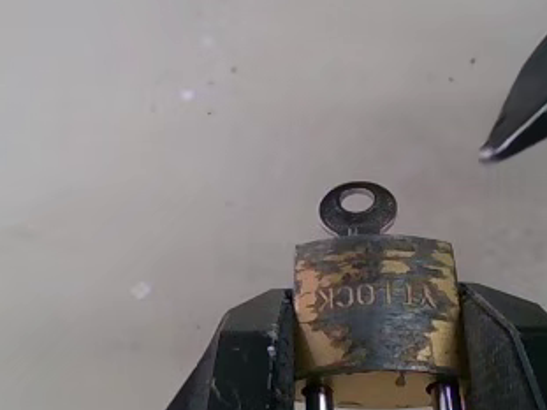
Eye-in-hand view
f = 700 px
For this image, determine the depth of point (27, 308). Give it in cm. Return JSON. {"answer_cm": 19.6}
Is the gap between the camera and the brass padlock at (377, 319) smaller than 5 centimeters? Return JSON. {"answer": false}
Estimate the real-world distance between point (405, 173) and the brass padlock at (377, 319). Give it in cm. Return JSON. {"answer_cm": 13.8}
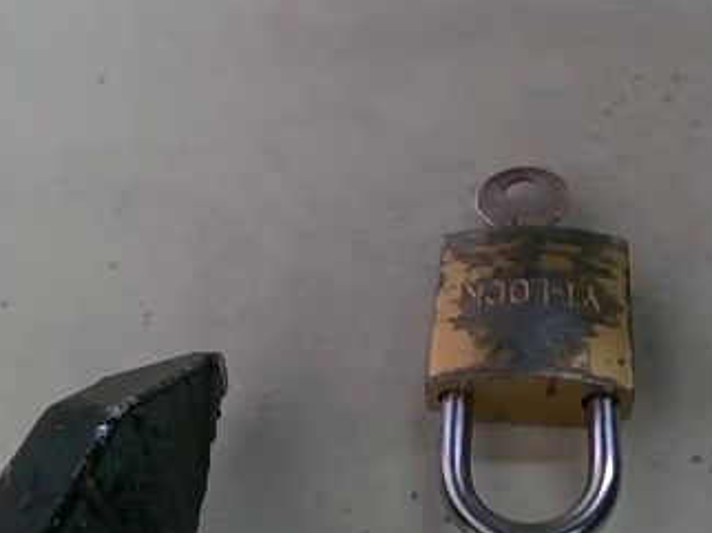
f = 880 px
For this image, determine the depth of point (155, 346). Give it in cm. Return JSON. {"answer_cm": 11.9}
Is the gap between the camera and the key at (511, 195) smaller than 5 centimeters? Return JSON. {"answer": false}
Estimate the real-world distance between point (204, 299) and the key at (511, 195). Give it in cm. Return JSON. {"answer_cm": 4.6}
